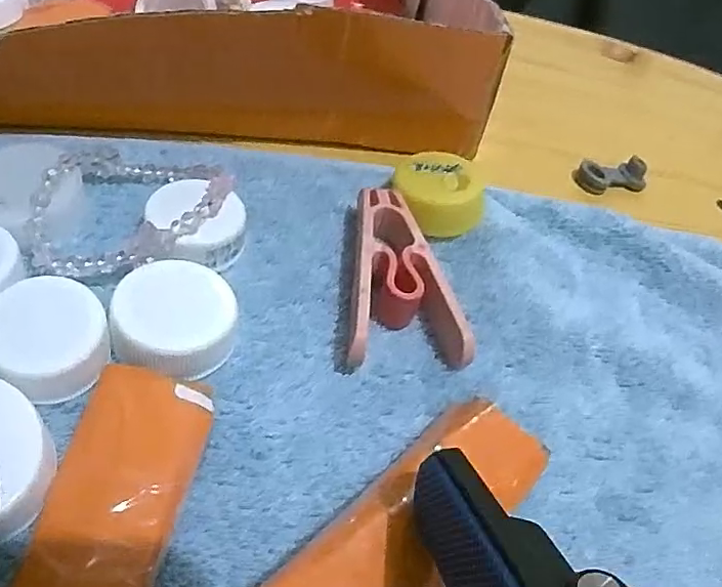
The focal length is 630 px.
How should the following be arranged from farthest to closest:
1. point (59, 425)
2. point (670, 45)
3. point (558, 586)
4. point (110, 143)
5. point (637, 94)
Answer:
point (670, 45)
point (637, 94)
point (110, 143)
point (59, 425)
point (558, 586)

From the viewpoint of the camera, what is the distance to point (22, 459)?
3.97 inches

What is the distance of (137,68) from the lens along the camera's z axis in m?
0.170

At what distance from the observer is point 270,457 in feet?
0.417

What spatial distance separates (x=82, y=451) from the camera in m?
0.107

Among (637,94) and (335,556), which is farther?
(637,94)

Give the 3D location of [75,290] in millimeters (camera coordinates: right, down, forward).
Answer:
(-63, -1, 131)

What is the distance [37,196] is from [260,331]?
7.0 cm

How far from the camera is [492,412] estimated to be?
0.132 metres

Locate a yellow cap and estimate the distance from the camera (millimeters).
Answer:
(439, 194), 178 millimeters

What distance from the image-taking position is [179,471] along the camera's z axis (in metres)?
0.110

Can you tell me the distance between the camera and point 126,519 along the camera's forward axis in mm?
101

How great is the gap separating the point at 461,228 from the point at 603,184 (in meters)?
0.080

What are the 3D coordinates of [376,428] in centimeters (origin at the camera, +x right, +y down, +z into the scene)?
(0.4, 2.8, 13.4)

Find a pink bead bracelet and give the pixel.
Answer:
[105,209]

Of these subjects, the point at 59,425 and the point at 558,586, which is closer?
the point at 558,586

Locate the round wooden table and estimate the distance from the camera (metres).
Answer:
(667,127), 0.277 metres

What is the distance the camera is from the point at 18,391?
0.109m

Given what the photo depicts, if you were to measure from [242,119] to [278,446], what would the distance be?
10.7 cm

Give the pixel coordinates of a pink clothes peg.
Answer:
(397,281)

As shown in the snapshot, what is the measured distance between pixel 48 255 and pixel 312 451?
0.080m

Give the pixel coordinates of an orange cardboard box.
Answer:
(145, 79)
